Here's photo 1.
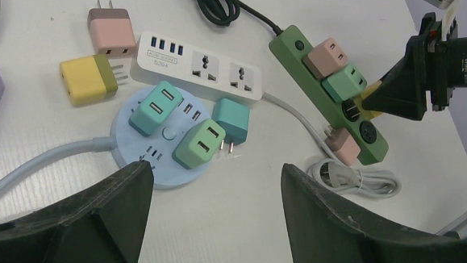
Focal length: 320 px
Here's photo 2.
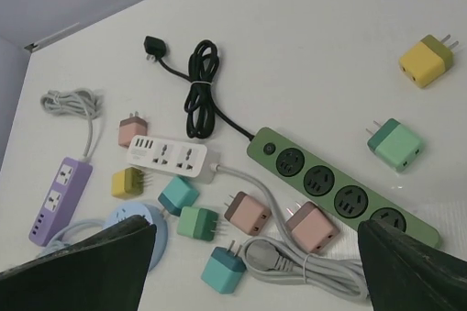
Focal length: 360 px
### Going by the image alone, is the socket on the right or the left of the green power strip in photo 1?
left

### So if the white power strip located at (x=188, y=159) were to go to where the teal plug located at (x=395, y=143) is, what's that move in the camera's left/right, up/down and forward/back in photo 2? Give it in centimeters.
24.5 cm right / 1.4 cm up / 11.7 cm back

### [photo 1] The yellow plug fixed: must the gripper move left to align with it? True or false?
true

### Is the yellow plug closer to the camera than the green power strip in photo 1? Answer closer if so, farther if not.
closer

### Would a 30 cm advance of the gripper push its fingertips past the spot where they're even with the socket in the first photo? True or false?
true

